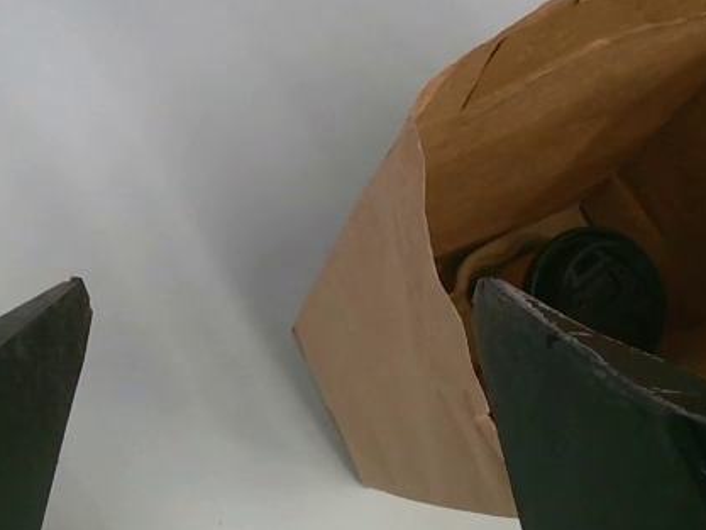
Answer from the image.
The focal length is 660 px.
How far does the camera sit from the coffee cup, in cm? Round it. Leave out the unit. 40
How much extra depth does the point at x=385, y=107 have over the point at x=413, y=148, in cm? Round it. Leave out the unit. 36
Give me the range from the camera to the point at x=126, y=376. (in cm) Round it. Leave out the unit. 45
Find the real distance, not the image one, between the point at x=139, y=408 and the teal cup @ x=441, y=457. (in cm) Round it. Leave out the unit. No teal cup visible
